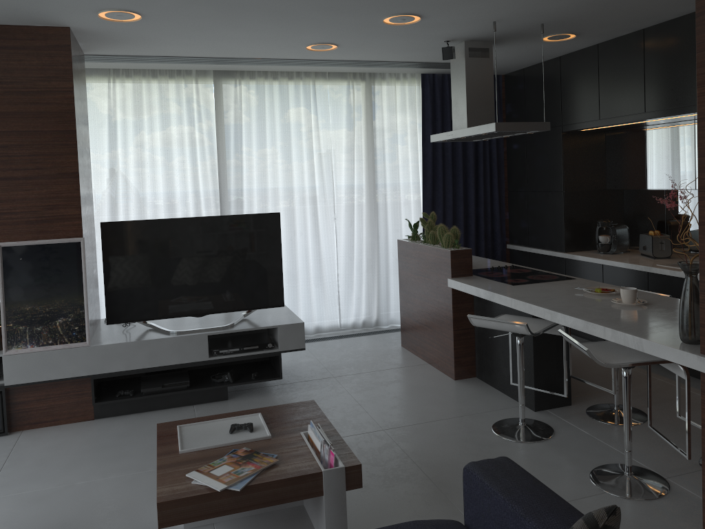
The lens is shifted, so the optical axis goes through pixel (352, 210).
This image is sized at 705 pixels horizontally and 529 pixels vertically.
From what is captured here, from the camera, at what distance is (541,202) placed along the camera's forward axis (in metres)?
5.89

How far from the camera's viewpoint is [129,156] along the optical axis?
5.44 meters

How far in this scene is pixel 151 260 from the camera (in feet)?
13.8

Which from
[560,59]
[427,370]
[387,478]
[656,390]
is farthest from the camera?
[560,59]

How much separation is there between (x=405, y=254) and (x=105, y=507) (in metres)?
3.06

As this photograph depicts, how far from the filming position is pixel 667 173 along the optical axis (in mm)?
5015

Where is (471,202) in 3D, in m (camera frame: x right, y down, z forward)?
(1.24, -0.08, 6.36)

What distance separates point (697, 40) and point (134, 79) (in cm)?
449

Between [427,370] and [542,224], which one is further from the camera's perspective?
[542,224]

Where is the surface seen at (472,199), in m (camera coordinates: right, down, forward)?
(1.25, -0.11, 6.35)

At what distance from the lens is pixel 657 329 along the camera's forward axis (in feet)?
9.16

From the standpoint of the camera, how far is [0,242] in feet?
12.4

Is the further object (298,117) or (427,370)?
(298,117)

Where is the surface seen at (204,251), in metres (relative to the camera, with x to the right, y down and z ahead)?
(-1.06, 0.30, 4.32)

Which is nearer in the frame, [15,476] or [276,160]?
[15,476]

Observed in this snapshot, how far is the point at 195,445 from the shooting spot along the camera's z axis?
107 inches

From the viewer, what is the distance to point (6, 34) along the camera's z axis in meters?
3.77

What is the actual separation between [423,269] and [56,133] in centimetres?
284

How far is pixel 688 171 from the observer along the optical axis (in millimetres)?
4812

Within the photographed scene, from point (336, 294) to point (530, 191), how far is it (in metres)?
2.19

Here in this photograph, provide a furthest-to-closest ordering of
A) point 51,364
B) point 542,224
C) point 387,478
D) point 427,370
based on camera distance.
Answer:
1. point 542,224
2. point 427,370
3. point 51,364
4. point 387,478

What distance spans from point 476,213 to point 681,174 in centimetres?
208

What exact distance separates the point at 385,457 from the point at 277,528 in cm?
81
